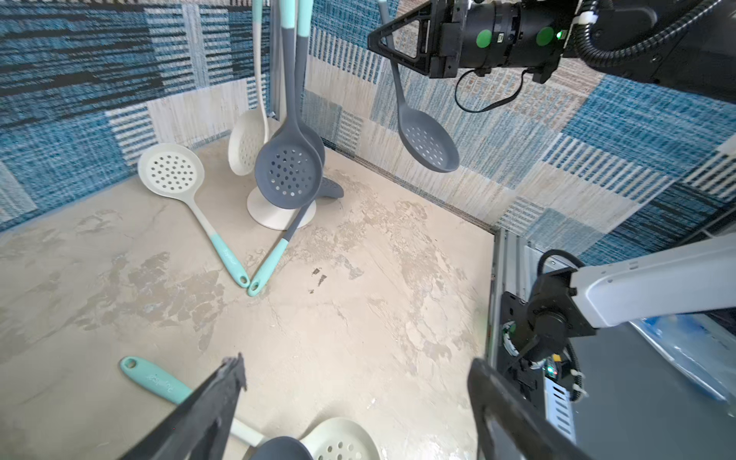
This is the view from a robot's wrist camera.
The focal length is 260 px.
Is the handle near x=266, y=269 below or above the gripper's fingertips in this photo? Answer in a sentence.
The handle near x=266, y=269 appears above the gripper's fingertips in the photo.

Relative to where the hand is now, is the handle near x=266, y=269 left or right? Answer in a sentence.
Measured against the claw, the handle near x=266, y=269 lies left.

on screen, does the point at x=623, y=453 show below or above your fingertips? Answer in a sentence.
In the picture, the point at x=623, y=453 is below the fingertips.

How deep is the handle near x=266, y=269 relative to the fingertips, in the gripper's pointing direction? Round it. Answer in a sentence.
Ignoring sideways offset, the handle near x=266, y=269 is ahead of the fingertips along the gripper's axis by 28 cm.

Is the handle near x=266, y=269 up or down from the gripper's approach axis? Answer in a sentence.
For pointing at the handle near x=266, y=269, the required vertical shift in the gripper frame is down.

